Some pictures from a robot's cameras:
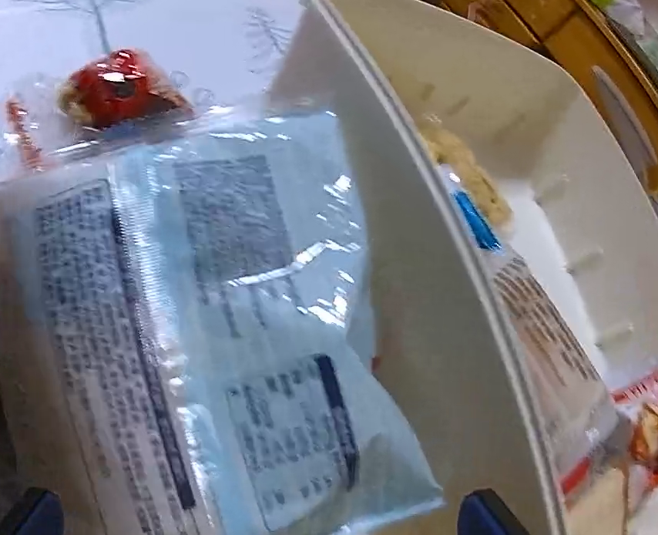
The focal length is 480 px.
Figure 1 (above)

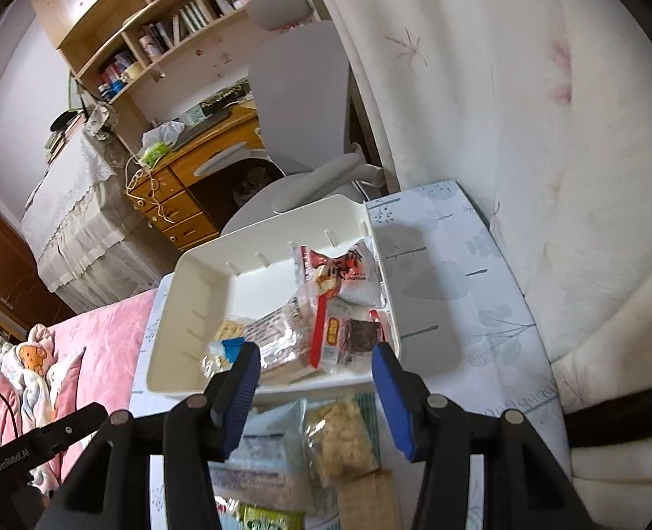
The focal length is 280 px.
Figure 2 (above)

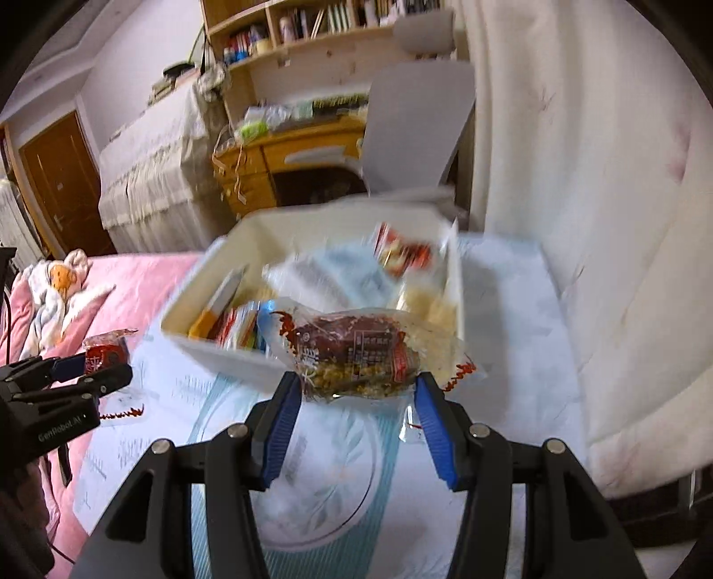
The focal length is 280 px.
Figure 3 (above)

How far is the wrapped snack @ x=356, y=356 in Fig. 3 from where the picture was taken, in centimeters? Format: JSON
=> {"result_cm": 11.0}
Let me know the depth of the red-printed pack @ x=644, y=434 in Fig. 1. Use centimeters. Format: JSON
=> {"result_cm": 21.6}
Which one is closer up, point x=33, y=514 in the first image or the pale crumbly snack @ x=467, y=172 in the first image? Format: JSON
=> {"result": "point x=33, y=514 in the first image"}
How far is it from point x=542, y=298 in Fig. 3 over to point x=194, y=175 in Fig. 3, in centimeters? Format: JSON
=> {"result_cm": 158.2}
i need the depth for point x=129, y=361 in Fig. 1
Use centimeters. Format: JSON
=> {"result_cm": 11.7}
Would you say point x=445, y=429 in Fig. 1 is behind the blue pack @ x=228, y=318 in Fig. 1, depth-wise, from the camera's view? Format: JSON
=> {"result": true}
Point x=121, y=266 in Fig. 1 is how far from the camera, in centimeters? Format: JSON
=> {"result_cm": 12.3}
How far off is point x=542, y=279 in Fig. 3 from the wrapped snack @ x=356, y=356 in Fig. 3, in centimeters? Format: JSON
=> {"result_cm": 36.1}
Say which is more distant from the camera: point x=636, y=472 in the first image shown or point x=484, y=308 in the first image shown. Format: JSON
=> {"result": "point x=636, y=472 in the first image shown"}
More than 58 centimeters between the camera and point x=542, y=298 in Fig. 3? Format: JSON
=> {"result": false}
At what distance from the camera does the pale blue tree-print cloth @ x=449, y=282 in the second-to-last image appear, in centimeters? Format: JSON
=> {"result_cm": 32.3}
